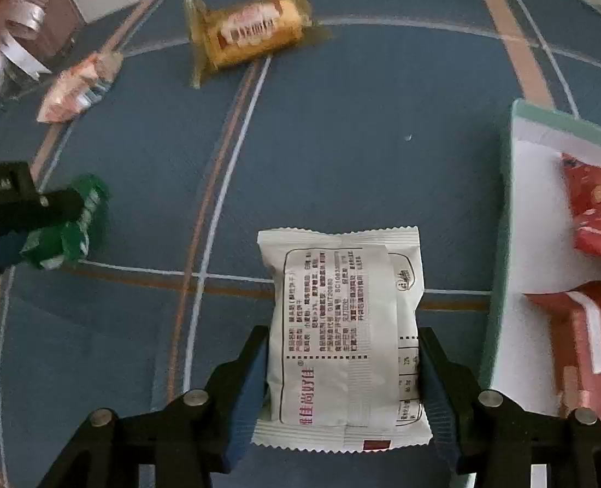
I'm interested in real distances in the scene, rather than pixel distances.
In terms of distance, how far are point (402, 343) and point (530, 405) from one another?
9.1 cm

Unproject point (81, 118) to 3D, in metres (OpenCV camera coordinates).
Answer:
(-0.220, -0.122, 0.265)

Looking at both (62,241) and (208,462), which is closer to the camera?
(208,462)

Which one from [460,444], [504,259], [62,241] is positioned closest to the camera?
[460,444]

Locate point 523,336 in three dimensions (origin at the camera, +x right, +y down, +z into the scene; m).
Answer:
(0.108, 0.046, 0.134)

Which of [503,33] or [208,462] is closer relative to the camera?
[208,462]

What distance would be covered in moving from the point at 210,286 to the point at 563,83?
29.9 cm

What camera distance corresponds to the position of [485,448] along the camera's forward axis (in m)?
0.06

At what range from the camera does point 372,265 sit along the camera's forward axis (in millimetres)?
117

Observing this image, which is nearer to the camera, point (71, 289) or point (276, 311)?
point (276, 311)

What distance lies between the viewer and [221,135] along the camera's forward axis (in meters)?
0.21

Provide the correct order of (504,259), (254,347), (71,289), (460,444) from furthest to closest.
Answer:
1. (71,289)
2. (504,259)
3. (254,347)
4. (460,444)

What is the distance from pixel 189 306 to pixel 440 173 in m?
0.16

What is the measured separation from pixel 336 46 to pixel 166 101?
0.14 metres

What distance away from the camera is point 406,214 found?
0.559ft

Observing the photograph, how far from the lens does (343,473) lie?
0.13m

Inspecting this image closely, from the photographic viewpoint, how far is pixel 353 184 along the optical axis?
182 mm

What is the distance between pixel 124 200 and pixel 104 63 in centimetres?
15.0

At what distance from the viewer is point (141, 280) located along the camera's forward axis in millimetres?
186

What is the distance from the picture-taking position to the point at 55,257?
15.9 centimetres

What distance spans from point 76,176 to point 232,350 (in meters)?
0.20

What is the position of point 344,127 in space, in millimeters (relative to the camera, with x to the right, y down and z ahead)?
(26, -72, 198)

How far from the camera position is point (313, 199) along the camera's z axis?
18.3 cm
